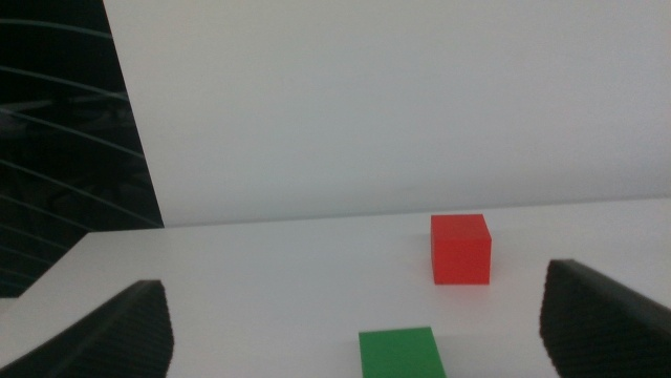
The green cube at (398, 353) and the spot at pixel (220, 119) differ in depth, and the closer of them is the green cube at (398, 353).
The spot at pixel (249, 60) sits 55cm from the camera.
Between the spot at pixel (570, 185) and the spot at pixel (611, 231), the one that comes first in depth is the spot at pixel (611, 231).
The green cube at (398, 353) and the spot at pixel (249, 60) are 38cm apart.
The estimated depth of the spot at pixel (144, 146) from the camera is 60cm.
